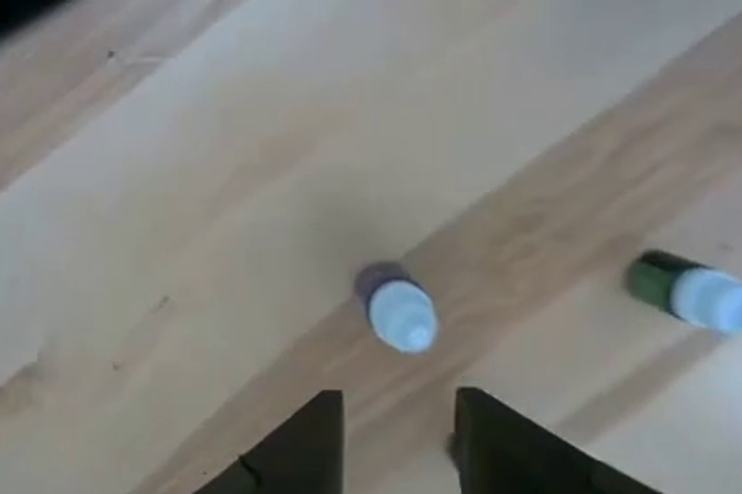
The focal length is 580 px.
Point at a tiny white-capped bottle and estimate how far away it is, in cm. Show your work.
Position in the image: (396, 300)
Endpoints: (370, 320), (428, 294)
Apparent span = sqrt((428 - 370)^2 + (320 - 294)^2) = 64 px
True span ≈ 1.7 cm
Depth = focal length * true span / apparent span = 580 * 1.7 / 64 = 15.4 cm
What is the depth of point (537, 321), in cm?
20.1
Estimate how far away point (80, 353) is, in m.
0.18
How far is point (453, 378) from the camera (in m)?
0.20
